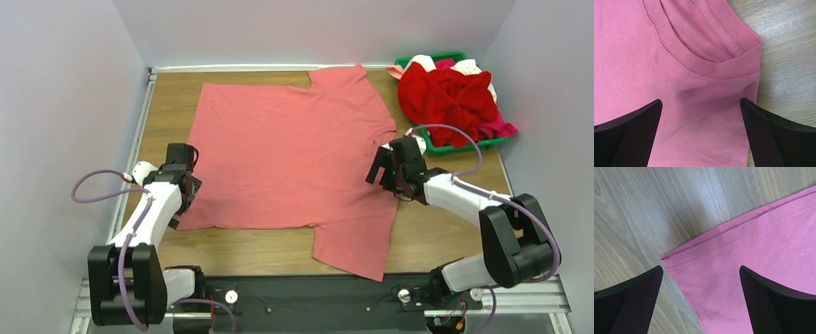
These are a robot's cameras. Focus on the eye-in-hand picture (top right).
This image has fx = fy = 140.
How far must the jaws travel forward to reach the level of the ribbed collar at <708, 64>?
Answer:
3.1 centimetres
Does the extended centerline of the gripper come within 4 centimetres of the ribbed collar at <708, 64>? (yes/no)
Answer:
Yes
